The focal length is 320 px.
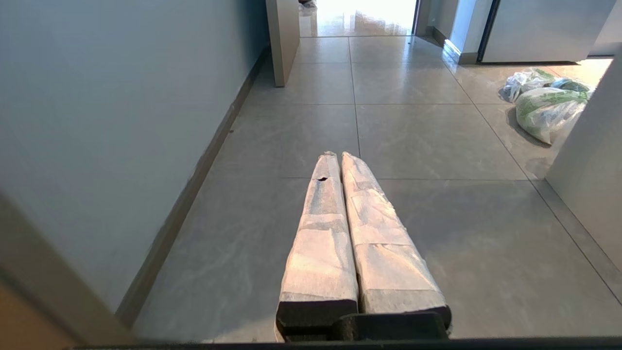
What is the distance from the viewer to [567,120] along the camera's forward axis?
126.6 cm

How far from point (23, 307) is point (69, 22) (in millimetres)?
498

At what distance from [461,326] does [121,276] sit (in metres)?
0.81

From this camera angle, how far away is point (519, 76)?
1623 mm

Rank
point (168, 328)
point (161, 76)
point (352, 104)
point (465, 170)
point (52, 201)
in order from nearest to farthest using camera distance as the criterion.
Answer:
point (52, 201), point (168, 328), point (161, 76), point (465, 170), point (352, 104)

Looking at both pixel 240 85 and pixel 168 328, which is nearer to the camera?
pixel 168 328

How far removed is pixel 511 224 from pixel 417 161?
0.40 m

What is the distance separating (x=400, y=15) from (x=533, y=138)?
7.398 feet

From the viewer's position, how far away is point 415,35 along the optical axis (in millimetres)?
2552

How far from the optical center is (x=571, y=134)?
101.2 cm

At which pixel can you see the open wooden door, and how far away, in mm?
(284, 38), 1782 mm

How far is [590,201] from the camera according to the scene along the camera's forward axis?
3.084ft

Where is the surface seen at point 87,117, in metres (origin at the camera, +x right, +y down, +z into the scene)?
(-0.451, -0.125, 0.635)

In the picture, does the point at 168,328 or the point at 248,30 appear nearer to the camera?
the point at 168,328

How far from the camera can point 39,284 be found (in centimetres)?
49.2

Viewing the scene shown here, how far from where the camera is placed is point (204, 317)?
784 mm

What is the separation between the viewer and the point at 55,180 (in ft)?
1.85

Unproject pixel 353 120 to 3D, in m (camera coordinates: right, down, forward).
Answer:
(0.199, -0.285, 1.519)
